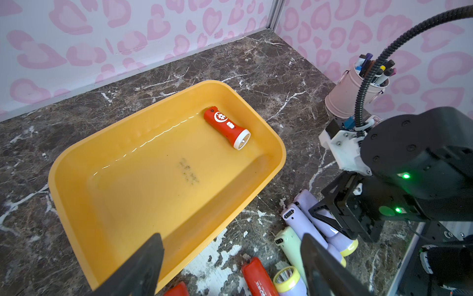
> Measure the gap from the fingertips to the white round logo. Measure in centimetres.
30.5
> From the tips of the fingers, how far forward along the approach axis is the red flashlight at (237,134)? Measure in centimetres.
26.6
> Going 50 centimeters along the direction the fingers point: short of the yellow tray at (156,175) still?
nope
> Work out how far left or right the red flashlight at (237,134) is from the claw. Measure in centimetres.
right 1.2
> How far apart sideways are the gripper tips and the yellow tray, and in what direction? Measure in centimetres.
left 15.0
